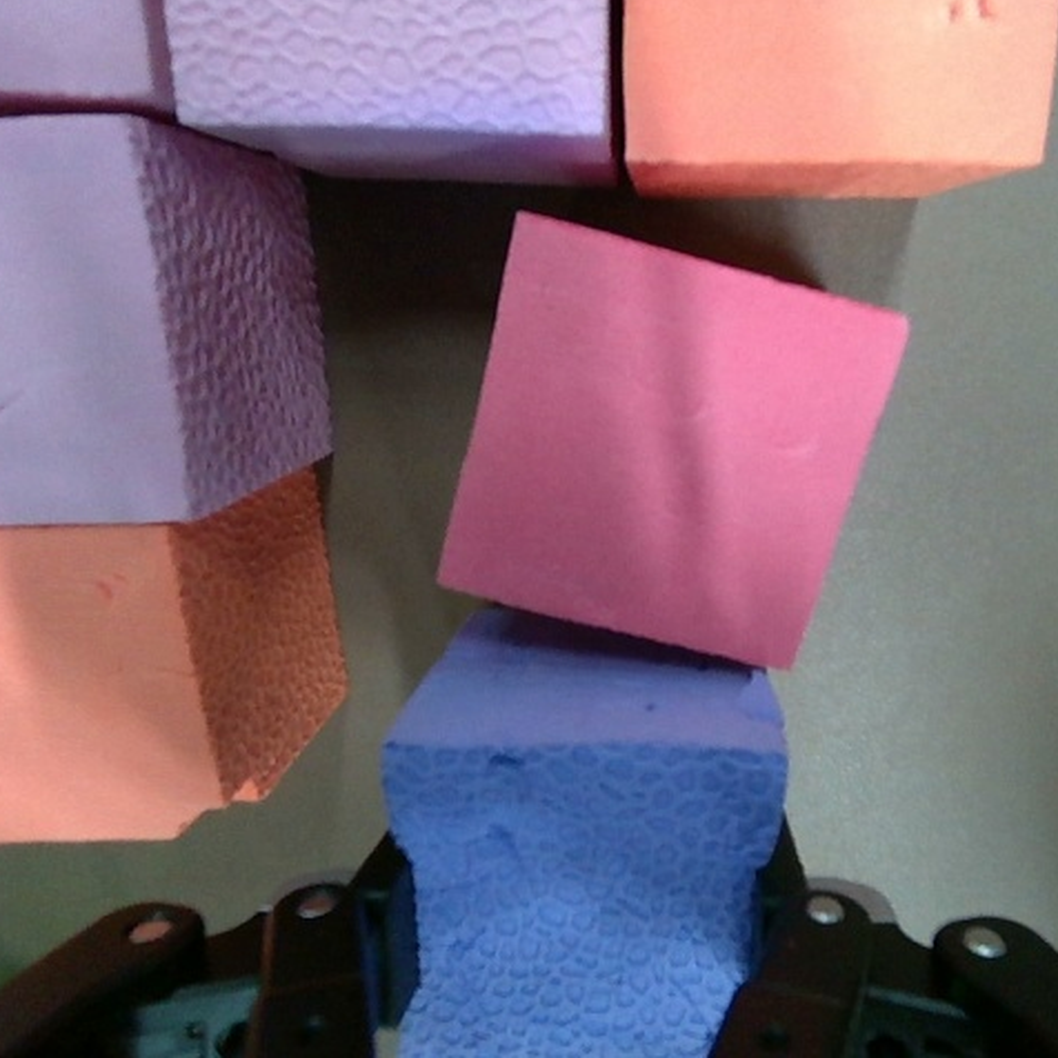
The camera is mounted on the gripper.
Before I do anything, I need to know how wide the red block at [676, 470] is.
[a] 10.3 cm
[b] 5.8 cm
b

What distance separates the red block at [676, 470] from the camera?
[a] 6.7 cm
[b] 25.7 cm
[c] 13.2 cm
c

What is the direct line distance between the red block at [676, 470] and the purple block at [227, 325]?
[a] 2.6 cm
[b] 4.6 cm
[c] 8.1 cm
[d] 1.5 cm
c

